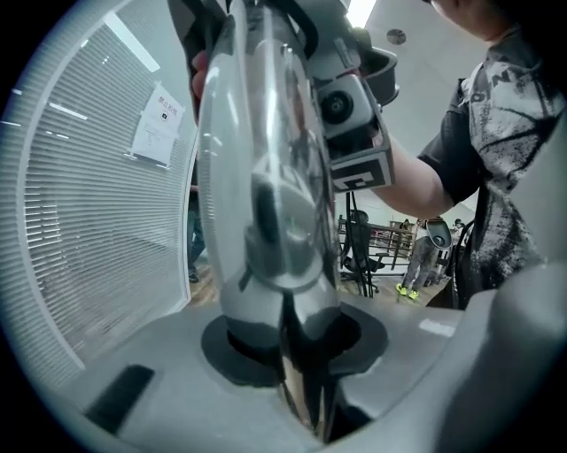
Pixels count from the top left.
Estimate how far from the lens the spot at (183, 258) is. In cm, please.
101.9
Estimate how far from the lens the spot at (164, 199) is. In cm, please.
74.7
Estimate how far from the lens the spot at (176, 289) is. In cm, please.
91.8
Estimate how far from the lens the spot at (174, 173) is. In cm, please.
79.3
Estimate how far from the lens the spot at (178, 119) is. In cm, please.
65.5
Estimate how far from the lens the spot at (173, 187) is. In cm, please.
81.7
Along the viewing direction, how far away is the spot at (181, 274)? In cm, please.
99.2
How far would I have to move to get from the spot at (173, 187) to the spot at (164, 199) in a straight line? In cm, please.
12.7
